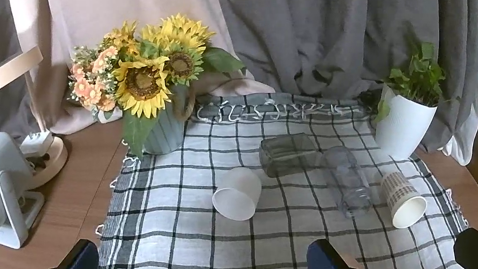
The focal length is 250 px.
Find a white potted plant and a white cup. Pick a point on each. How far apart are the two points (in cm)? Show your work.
White potted plant: pixel (411, 97), depth ≈ 37.2 cm
White cup: pixel (236, 197), depth ≈ 37.3 cm
Offset in the image plane ≈ 41.7 cm
Depth offset = 37.3 - 37.2 = 0.1 cm
Total distance = sqrt(offset in the image plane^2 + depth offset^2) = sqrt(41.7^2 + 0.1^2) = 41.7 cm
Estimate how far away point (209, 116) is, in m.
0.619
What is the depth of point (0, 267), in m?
0.347
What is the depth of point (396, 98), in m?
0.391
